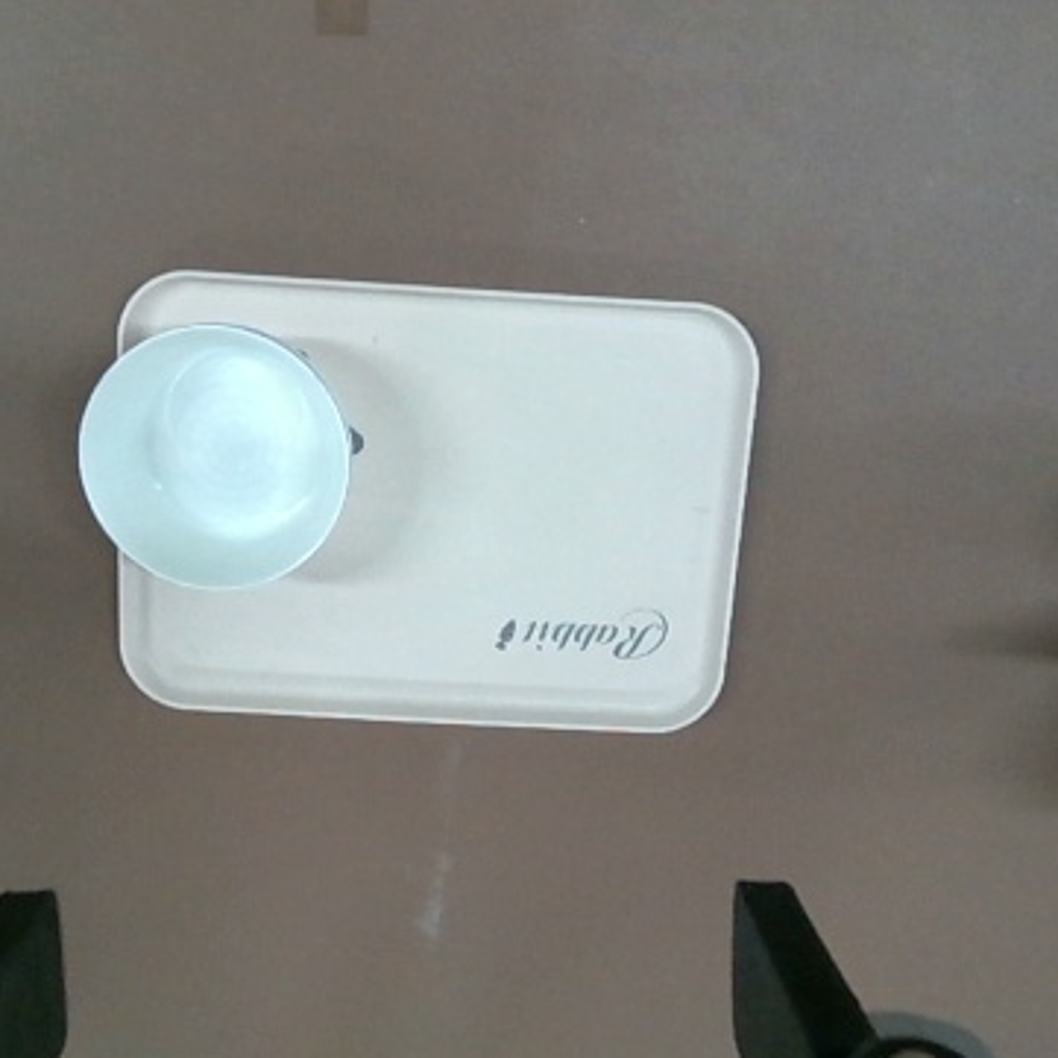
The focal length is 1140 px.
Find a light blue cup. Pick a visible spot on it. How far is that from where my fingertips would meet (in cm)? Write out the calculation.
Where the fingertips would meet: at (403, 908), depth ~ 16.4 cm
Light blue cup: at (215, 435), depth ~ 53.8 cm
Forward = object depth - fingertip depth = 53.8 - 16.4 = 37.4 cm
Right of the fingertips ~ -11.2 cm
Down from the fingertips ~ -8.3 cm
Total distance = sqrt(forward**2 + right**2 + down**2) = sqrt(37.4**2 + (-11.2)**2 + (-8.3)**2) = 39.9 cm
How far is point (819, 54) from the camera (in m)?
0.523
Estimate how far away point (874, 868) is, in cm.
61.4
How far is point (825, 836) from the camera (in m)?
0.609
